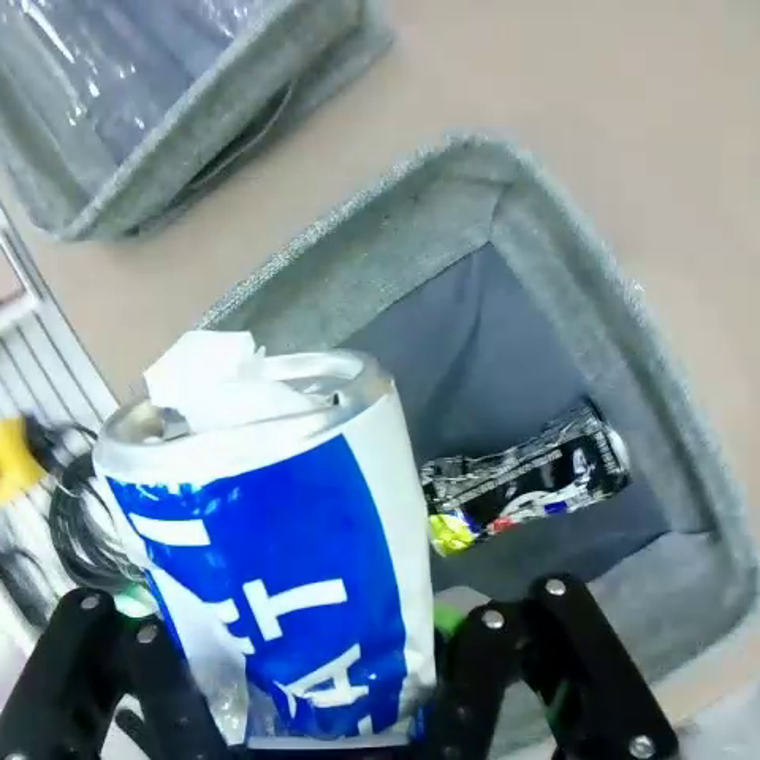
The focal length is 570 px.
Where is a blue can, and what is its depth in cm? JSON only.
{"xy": [279, 526], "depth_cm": 8.3}
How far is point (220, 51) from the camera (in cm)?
31.2
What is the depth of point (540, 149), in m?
0.29
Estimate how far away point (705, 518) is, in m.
0.27
